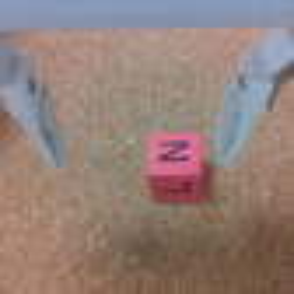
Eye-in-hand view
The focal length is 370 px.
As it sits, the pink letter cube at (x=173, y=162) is 0.04 meters tall.
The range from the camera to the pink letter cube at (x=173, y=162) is 0.24 meters.
